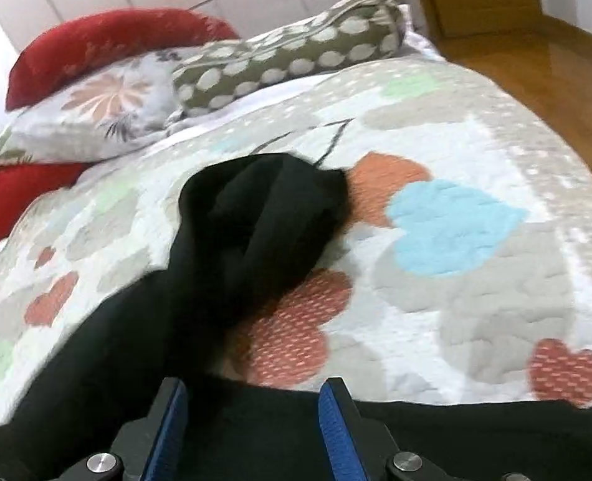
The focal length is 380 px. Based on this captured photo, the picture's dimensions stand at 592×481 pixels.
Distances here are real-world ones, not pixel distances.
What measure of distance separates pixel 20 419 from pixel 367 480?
0.163 m

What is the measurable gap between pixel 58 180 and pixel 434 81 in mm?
713

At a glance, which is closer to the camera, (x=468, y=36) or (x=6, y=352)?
(x=6, y=352)

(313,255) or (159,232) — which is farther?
(159,232)

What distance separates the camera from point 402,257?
9.33 inches

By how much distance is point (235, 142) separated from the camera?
1.578 feet

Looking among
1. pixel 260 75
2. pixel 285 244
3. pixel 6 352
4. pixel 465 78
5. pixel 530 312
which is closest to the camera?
pixel 530 312

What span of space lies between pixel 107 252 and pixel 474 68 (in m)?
2.075

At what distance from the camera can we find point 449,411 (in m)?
0.148

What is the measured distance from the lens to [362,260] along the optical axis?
0.247m

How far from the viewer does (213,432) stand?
178mm

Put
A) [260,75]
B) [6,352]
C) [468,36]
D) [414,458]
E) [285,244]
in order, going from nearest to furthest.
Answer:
1. [414,458]
2. [285,244]
3. [6,352]
4. [260,75]
5. [468,36]

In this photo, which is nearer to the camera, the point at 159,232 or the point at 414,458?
the point at 414,458

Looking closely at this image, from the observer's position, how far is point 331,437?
98 millimetres

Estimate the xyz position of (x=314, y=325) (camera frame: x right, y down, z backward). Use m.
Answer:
(0.011, 0.050, -0.223)

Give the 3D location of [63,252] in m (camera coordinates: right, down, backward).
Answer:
(-0.314, 0.009, -0.455)

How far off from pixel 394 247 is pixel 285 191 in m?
0.078

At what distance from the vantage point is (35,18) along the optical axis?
5.464 ft

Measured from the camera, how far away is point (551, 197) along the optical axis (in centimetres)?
23.0

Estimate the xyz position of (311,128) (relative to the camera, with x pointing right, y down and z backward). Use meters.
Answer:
(0.019, -0.129, -0.428)

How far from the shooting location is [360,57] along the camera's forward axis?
0.565 metres

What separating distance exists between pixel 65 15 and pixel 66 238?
6.843ft

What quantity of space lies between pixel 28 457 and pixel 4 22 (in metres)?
2.736
